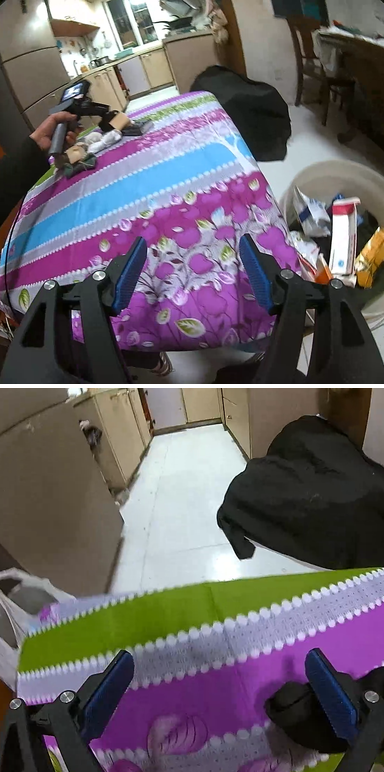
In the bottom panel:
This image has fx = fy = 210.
The range from the camera to the point at [129, 459] is 1.368 meters.
Between the point at [149, 421] and the point at [349, 594], the one closer to the camera is the point at [349, 594].
The range from the camera to the point at [282, 732] is 0.104 meters.
The range from the camera to the striped floral cloth at [255, 642] is 0.144 meters.
The segment joining the striped floral cloth at [255, 642] and the point at [282, 732] has a length of 0.069 meters.
From the lens, the point at [155, 413] is about 1.954 meters away.
